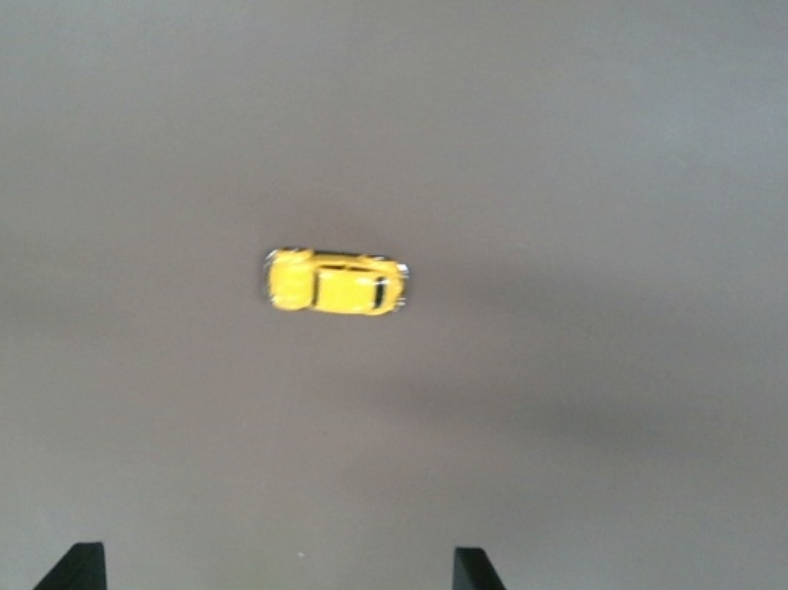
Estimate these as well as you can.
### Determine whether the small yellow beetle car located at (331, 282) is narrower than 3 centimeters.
no

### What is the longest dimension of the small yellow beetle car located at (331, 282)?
110 millimeters

